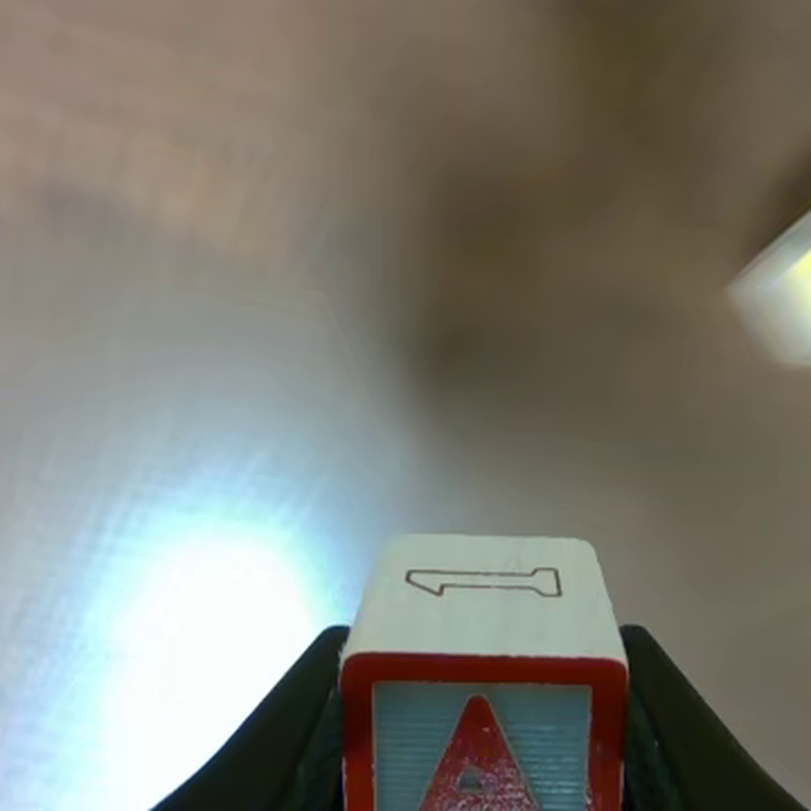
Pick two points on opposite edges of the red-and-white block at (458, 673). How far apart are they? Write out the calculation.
Physical size ≈ 2.9 cm
Opposite edges: (341, 673), (627, 673)
Size in pixels = 627 - 341 = 286 px
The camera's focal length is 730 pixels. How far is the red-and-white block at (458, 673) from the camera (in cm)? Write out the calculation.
Depth = focal length * physical size / size in pixels = 730 * 2.9 / 286 = 7.4 cm
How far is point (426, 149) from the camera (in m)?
0.19
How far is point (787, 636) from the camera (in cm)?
20.8
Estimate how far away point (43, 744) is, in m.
0.19
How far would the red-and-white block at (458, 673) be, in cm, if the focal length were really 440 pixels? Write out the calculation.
Depth = focal length * physical size / size in pixels = 440 * 2.9 / 286 = 4.5 cm
